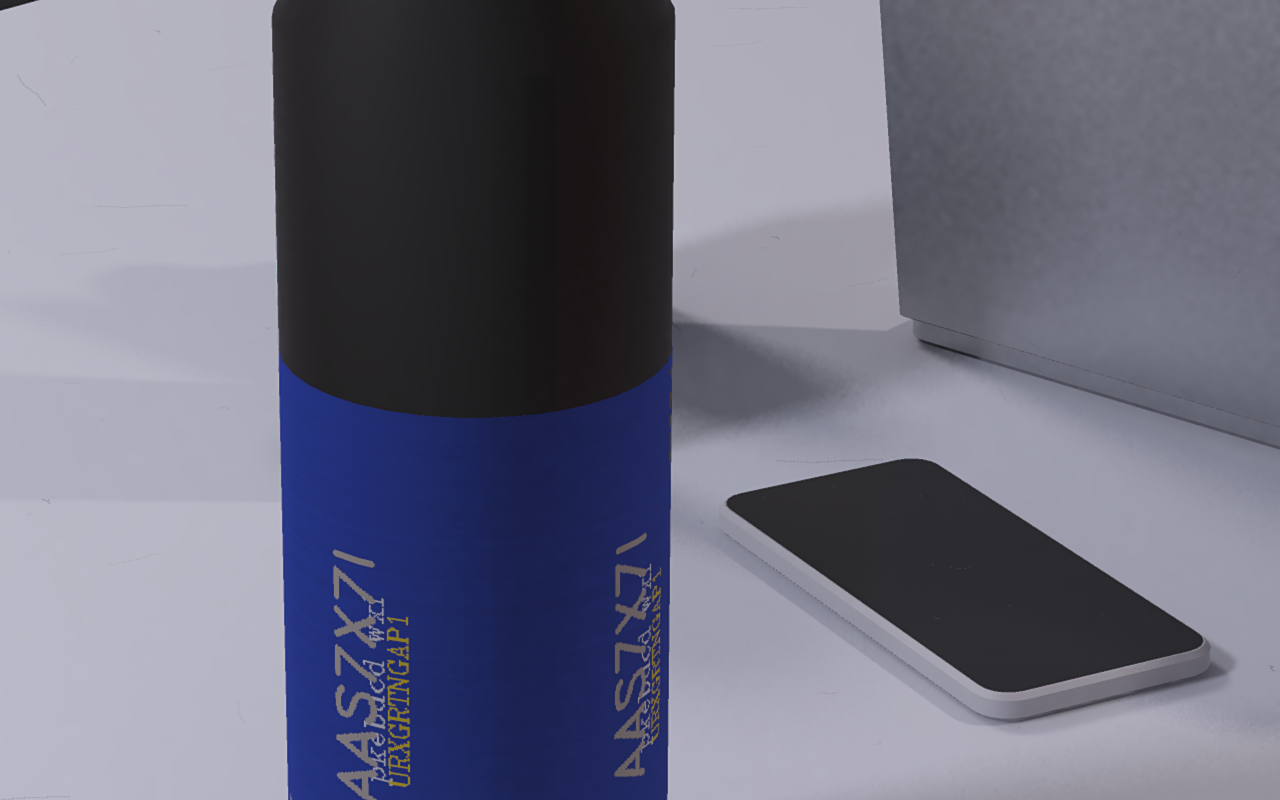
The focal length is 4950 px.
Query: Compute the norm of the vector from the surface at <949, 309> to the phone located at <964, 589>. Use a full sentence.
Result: Taking depth into account, the surface at <949, 309> and the phone located at <964, 589> are 19 cm apart.
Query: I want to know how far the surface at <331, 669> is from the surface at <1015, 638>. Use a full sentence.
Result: The distance of the surface at <331, 669> from the surface at <1015, 638> is about 27 cm.
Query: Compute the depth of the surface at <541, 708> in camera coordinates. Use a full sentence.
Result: The camera depth at the surface at <541, 708> is 110 cm.
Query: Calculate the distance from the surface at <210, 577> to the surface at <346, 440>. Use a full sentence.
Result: The actual distance between the surface at <210, 577> and the surface at <346, 440> is close to 29 cm.
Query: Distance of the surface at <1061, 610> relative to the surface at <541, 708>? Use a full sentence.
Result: The real-world distance between the surface at <541, 708> and the surface at <1061, 610> is approximately 27 cm.
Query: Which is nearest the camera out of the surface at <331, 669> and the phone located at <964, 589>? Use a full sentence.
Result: Between the surface at <331, 669> and the phone located at <964, 589>, the one more in the foreground is the surface at <331, 669>.
